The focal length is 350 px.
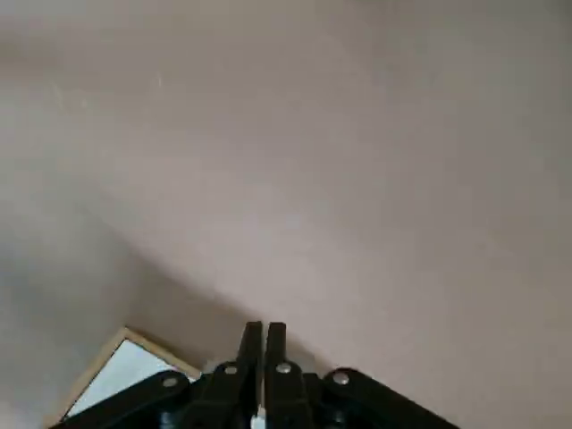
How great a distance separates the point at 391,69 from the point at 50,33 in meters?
0.289

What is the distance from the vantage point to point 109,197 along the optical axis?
356 mm

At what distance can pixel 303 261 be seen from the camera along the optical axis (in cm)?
35.1

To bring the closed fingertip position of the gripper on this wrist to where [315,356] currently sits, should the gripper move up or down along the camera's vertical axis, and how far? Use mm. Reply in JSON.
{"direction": "down", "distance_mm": 109}

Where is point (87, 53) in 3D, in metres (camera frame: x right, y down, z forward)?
(-0.173, -0.141, 0.297)

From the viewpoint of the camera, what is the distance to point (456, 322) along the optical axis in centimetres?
35.3

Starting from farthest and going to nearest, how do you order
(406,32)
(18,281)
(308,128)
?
1. (18,281)
2. (308,128)
3. (406,32)

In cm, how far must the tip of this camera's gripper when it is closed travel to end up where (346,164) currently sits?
18.7

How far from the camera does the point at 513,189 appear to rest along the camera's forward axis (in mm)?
289

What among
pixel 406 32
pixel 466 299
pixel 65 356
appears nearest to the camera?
pixel 406 32

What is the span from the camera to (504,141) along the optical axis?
0.274m

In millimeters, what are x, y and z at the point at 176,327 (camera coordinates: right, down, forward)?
(-134, 136, 419)

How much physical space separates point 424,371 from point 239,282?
0.230 m

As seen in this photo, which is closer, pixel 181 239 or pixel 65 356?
pixel 181 239

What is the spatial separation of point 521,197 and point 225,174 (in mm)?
259

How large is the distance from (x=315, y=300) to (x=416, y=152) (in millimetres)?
182

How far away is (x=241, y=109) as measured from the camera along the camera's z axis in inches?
11.68

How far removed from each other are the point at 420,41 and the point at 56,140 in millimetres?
341

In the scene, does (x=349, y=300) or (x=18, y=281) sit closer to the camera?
(x=349, y=300)

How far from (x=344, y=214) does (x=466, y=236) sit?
4.41 inches

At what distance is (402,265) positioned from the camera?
0.335 m

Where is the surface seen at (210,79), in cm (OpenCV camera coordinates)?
(-6.5, -11.5, 29.0)

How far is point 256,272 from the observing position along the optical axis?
366 millimetres

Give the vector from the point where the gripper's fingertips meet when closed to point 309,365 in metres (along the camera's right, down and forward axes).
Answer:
(0.035, 0.124, 0.255)

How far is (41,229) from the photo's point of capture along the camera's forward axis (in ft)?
1.270

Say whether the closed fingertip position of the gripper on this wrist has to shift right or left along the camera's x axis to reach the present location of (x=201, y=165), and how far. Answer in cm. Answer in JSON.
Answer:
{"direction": "left", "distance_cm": 7.2}
